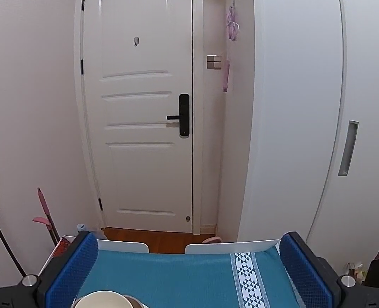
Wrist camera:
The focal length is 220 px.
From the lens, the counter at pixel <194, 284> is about 0.470 metres away.
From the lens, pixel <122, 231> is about 1.739 metres away.
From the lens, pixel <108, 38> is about 1.237 metres away.
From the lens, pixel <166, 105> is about 1.413 metres away.
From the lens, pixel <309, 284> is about 0.073 metres away.
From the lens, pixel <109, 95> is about 1.394 metres away.
